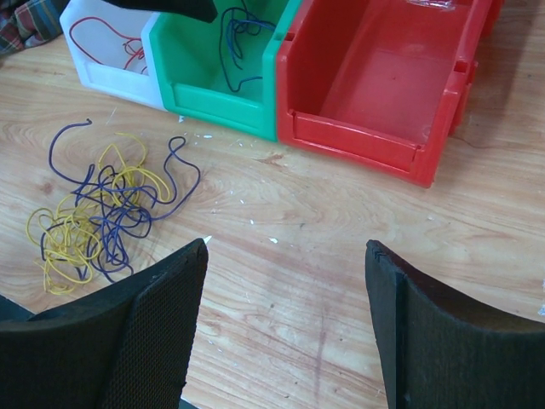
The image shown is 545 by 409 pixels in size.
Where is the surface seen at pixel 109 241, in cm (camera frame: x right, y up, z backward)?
(-15.2, -3.5, -35.4)

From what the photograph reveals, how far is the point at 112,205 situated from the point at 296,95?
216 mm

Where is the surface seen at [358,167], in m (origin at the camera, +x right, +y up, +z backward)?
(0.069, 0.029, -0.286)

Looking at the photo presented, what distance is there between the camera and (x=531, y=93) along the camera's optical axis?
0.823 feet

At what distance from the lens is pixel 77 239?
0.363 meters

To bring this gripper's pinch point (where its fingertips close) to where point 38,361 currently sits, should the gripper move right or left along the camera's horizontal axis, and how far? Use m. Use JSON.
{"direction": "left", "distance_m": 0.040}

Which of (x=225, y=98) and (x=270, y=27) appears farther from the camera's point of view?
(x=270, y=27)

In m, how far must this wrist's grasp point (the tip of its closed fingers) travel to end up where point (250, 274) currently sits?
0.151

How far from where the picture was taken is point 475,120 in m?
0.261

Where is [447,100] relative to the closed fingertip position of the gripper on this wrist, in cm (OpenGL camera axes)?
(9.3, 7.8, -5.0)

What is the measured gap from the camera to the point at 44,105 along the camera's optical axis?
0.460 meters

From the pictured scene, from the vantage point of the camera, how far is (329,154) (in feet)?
0.875

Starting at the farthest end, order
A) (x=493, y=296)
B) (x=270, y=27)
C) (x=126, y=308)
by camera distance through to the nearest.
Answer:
(x=270, y=27) > (x=493, y=296) > (x=126, y=308)

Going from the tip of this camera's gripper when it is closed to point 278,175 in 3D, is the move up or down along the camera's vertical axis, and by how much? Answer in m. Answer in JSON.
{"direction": "up", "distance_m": 0.044}

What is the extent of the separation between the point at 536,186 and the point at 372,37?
18.0cm

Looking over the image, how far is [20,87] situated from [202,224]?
1.154 feet

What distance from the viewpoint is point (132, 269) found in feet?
1.110

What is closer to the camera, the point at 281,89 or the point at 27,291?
the point at 281,89

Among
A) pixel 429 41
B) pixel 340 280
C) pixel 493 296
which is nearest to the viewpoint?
pixel 493 296

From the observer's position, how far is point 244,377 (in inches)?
10.73

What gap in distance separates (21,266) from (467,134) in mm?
438

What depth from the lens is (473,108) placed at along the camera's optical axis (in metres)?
0.264

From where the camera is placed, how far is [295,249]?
0.286m

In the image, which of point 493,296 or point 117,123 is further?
point 117,123

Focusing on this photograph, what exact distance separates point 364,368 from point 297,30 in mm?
233

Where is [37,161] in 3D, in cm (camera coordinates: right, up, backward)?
(-26.5, 4.9, -43.4)
